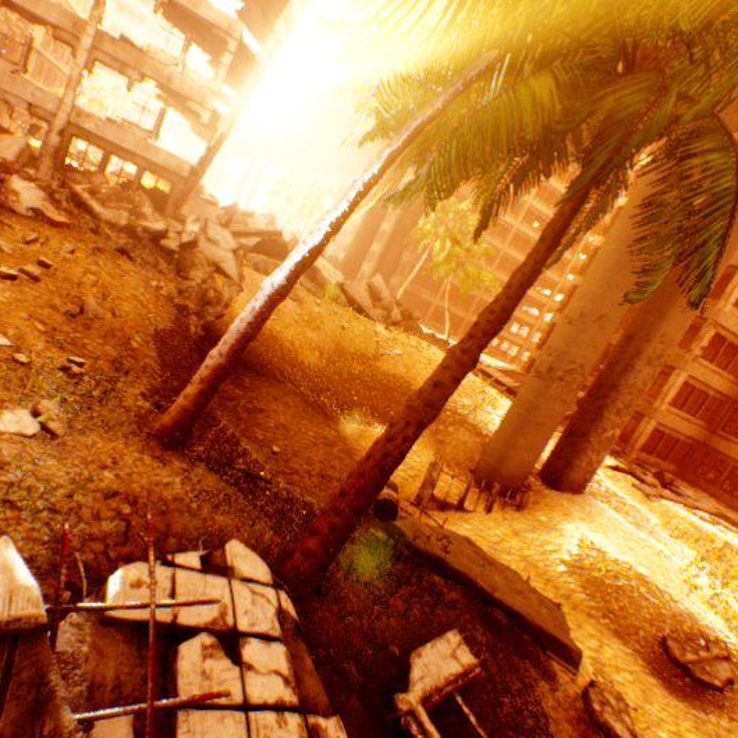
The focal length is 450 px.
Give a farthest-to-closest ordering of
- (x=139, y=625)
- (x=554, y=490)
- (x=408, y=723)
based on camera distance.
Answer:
(x=554, y=490)
(x=408, y=723)
(x=139, y=625)

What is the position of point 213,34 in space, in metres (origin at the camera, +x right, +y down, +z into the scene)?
(-6.46, -13.88, 17.36)

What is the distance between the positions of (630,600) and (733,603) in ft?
15.0

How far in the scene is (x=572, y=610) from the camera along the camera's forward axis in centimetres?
1104

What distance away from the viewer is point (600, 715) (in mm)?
7267

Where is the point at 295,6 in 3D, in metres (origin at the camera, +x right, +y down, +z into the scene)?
(-3.17, -15.54, 18.12)

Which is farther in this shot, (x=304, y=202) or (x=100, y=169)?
(x=304, y=202)

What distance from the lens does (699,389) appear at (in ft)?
86.6

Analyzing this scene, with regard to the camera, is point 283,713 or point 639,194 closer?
point 283,713

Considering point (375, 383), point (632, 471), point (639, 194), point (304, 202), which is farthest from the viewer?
point (304, 202)

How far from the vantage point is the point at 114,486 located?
4788 millimetres

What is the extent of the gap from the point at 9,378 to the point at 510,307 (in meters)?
6.66

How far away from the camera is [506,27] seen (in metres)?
4.55

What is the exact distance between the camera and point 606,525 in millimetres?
15287

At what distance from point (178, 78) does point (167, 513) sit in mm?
19347

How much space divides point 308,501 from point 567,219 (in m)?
6.81

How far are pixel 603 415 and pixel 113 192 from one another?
62.4ft

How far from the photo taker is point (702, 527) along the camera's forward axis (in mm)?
18958

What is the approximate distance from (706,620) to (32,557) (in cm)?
1376

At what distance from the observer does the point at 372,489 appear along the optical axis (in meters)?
5.32

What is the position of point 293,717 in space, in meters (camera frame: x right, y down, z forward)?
(-0.61, 2.72, 3.59)

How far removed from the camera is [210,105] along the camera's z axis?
18.1 meters

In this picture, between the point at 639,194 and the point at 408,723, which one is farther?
the point at 639,194
